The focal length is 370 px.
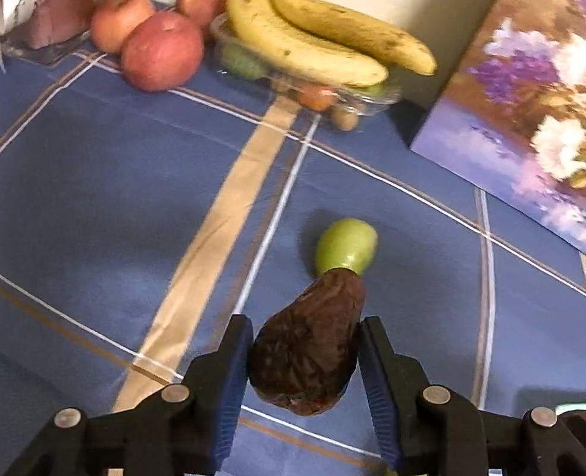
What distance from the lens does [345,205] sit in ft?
0.95

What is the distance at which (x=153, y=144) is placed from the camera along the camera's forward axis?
26.5cm

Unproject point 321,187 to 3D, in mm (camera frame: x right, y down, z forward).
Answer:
(23, -41, 291)

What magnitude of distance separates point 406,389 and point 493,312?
0.25 m

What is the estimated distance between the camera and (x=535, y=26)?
23.9 centimetres

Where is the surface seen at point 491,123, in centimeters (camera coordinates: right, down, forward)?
(19.8, -11.4, 31.5)

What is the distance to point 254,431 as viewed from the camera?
7.32 inches

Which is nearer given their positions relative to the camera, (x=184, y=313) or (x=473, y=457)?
(x=473, y=457)

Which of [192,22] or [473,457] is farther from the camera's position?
[192,22]

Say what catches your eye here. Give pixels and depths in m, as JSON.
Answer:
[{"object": "green fruit", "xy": [347, 246], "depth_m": 0.234}, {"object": "dark wrinkled avocado", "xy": [308, 345], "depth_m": 0.098}, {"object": "back stand bananas", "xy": [325, 33], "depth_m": 0.304}]

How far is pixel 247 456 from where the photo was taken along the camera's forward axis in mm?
177

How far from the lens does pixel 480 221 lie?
333 millimetres

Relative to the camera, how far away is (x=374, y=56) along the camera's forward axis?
12.11 inches

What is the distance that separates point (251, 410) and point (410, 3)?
39.9cm

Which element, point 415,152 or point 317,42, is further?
point 415,152

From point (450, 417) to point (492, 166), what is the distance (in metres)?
0.35

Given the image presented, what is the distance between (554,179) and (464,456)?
39.5cm

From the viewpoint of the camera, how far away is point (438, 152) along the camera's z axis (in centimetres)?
35.1
